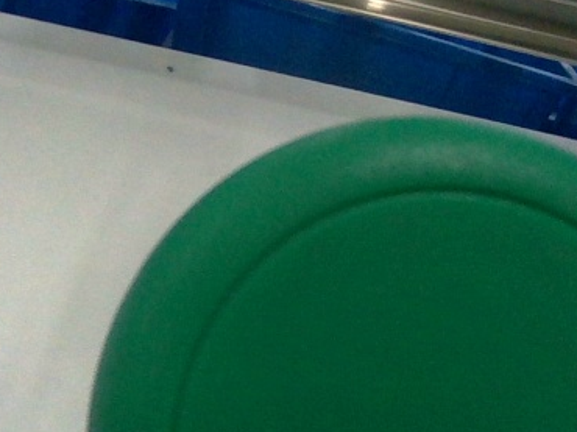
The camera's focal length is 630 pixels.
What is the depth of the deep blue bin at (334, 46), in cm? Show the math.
Real size ≈ 48.3 cm
Endpoints: (178, 12), (576, 101)
Size in the image = sqrt((576 - 178)^2 + (101 - 12)^2) = 408 px
Depth = focal length * real size / size in the image = 630 * 48.3 / 408 = 74.6 cm
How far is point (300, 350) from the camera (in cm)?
6.5
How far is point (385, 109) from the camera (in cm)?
46.2
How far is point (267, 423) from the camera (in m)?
0.065
